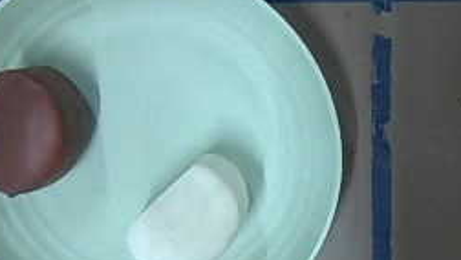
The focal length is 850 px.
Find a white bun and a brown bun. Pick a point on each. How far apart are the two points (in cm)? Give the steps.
White bun: at (192, 213), depth ≈ 41.0 cm
Brown bun: at (32, 130), depth ≈ 40.4 cm
Offset across the image ≈ 8.5 cm
Depth offset = 41.0 - 40.4 = 0.6 cm
Total distance = √(offset across the image² + depth offset²) = √(8.5² + 0.6²) = 8.5 cm
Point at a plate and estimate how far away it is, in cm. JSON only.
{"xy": [192, 41], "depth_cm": 43.1}
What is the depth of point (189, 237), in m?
0.411
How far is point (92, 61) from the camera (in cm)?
43.2
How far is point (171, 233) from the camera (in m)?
0.411
